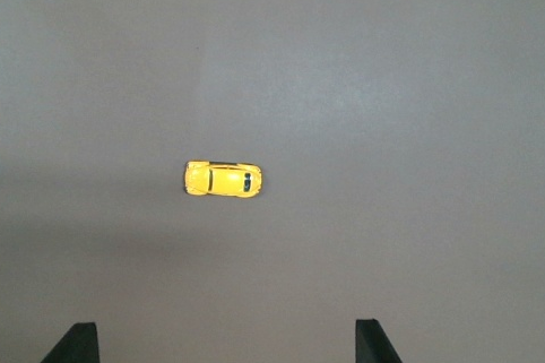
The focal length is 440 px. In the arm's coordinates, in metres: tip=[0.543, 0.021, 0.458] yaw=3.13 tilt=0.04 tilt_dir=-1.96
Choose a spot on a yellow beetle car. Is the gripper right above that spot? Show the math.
Yellow beetle car: pixel (238, 180)
Going straight down, the gripper lands at: (241, 188)
Offset right in the picture ≈ -0.004 m
Offset up in the picture ≈ 0.010 m
Picture right, in the arm's axes = (cos(yaw), sin(yaw)) = (cos(3.13), sin(3.13)) = (-1.000, 0.012)
Picture up, in the arm's axes = (-sin(yaw), cos(yaw)) = (-0.012, -1.000)
Move = offset right * picture right + offset up * picture up = -0.004 * (-1.000, 0.012) + 0.010 * (-0.012, -1.000) = (0.004, -0.010) m
New position = tip + move = (0.543, 0.021) + (0.004, -0.010) = (0.547, 0.011) m
Length of the move = sqrt(0.004^2 + (-0.010)^2) = 0.011 m
Lined up (within 0.02 m)? 0.011 < 0.02, so yes
